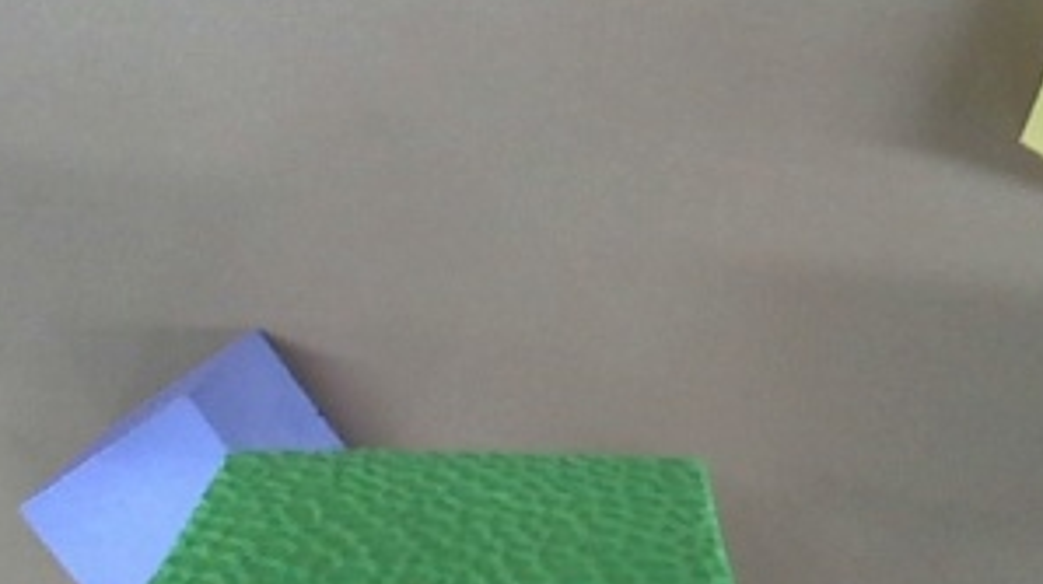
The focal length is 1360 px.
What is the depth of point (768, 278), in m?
0.386
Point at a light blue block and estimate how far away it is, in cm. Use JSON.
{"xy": [113, 512], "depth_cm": 35.7}
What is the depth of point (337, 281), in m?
0.399
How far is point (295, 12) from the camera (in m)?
0.383
